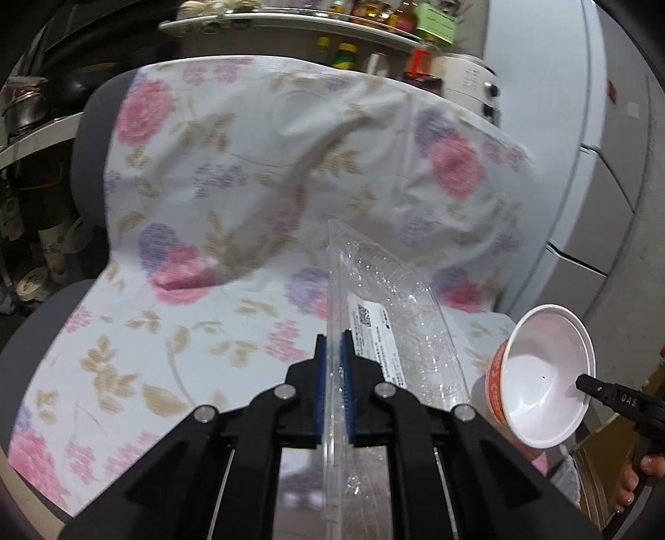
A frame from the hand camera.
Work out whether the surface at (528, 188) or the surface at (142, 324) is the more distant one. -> Between the surface at (528, 188) and the surface at (142, 324), the one lying at greater depth is the surface at (528, 188).
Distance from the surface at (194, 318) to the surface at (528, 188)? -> The real-world distance between the surface at (528, 188) and the surface at (194, 318) is approximately 609 mm.
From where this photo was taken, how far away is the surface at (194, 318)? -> The surface at (194, 318) appears at a camera distance of 290 mm.
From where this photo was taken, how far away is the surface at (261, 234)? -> From the viewpoint of this photo, the surface at (261, 234) is 342 mm away.
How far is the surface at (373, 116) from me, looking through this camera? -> The depth of the surface at (373, 116) is 302 mm.
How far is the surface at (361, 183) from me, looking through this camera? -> The surface at (361, 183) has a depth from the camera of 336 mm.
